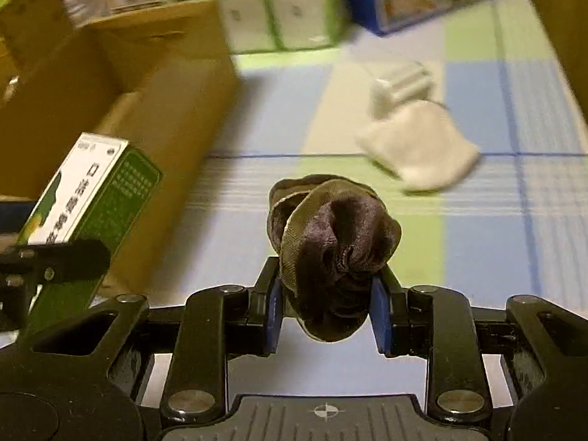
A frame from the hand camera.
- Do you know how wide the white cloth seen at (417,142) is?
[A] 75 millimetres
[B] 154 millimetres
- A
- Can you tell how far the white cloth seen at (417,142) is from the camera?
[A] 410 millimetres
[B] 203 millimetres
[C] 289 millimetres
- A
